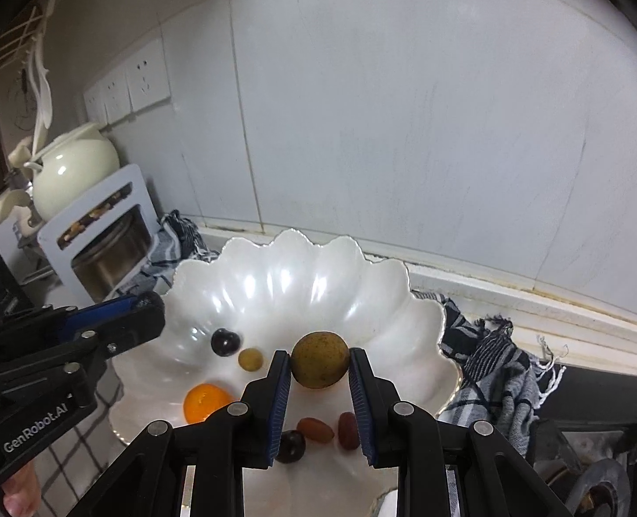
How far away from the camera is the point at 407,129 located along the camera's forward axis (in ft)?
0.684

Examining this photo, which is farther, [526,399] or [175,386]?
[175,386]

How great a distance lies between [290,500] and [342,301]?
0.199 m

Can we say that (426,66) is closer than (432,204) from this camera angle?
Yes

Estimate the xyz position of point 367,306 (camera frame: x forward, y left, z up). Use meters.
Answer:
(0.266, -0.049, -0.048)

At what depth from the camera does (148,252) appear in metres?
0.368

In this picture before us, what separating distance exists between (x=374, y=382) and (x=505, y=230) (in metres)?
0.224

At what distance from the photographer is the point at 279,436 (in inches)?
2.90

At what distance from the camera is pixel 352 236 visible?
301 millimetres

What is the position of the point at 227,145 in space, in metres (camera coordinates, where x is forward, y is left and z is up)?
(0.284, 0.105, 0.134)

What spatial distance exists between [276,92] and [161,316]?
22.1 cm

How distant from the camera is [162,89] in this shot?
25.1 centimetres

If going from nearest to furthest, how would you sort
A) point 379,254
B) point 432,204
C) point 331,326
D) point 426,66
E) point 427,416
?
point 427,416 < point 426,66 < point 432,204 < point 331,326 < point 379,254

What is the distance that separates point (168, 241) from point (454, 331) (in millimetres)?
384

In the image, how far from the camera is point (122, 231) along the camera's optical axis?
32.3 cm

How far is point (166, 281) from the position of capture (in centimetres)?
33.3

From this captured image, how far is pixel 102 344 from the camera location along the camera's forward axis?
0.087 meters

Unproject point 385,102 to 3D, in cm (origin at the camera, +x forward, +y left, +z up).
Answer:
(20.0, -5.7, 13.6)

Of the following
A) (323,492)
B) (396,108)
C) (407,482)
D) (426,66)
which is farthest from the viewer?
(396,108)

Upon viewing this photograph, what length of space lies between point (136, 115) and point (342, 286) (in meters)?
0.381

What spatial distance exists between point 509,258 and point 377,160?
0.172 metres

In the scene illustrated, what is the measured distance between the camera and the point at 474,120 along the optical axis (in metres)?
0.177

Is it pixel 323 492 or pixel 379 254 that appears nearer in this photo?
pixel 323 492
